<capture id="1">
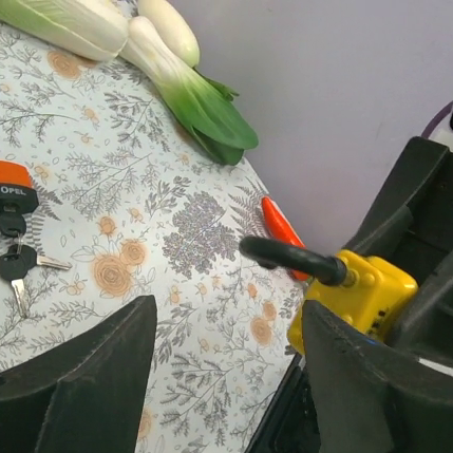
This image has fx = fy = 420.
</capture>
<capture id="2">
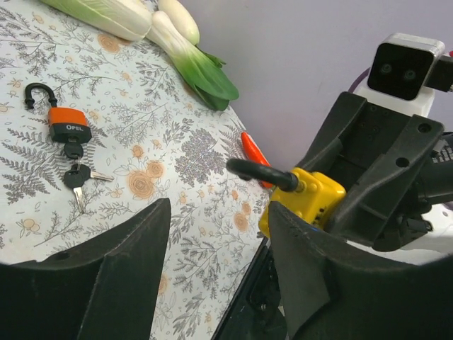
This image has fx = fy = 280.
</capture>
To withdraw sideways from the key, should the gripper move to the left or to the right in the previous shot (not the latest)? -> right
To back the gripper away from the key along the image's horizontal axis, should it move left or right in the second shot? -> right
